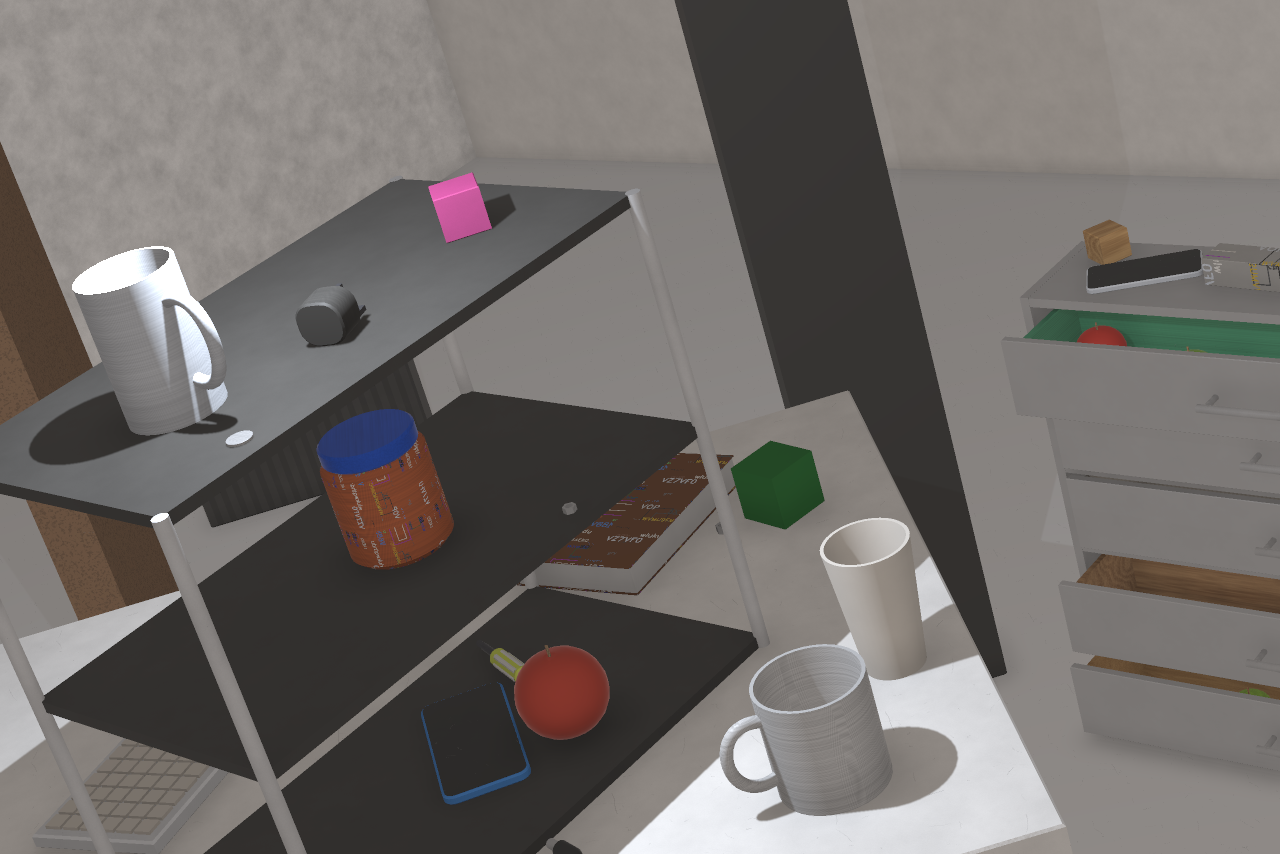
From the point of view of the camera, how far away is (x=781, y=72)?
10.206 feet

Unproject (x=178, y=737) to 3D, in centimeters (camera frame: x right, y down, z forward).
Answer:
(-32.4, 21.8, 167.3)

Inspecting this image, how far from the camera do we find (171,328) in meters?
1.61

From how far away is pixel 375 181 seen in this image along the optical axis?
6.06 metres

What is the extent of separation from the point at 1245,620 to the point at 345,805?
1539mm

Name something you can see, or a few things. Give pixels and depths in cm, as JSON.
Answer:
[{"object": "plug", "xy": [562, 847], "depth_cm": 178.0}, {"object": "phone", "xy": [474, 743], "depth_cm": 193.2}]

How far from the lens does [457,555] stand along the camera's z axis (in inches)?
70.99

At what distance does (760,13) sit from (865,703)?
60.28 inches

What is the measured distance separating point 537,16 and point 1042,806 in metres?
4.45

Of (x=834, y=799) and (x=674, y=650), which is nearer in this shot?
(x=834, y=799)

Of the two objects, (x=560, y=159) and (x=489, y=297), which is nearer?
(x=489, y=297)

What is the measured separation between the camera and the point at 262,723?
65.30 inches

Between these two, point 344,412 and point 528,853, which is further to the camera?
point 344,412

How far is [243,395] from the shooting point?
1655 mm

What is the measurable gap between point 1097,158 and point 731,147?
213.6 centimetres

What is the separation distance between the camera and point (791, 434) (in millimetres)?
2307

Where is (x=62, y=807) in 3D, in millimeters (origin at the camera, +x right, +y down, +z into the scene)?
(-490, 323, 2019)

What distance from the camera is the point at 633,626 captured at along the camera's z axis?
204.5cm
